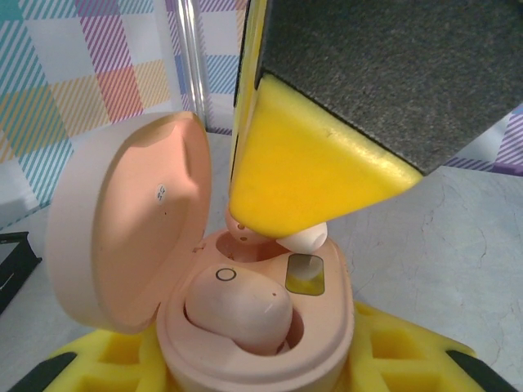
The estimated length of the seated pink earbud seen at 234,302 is 2.4 centimeters.
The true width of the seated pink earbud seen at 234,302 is 1.6 centimeters.
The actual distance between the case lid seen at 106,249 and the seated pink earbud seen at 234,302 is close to 2.9 centimeters.
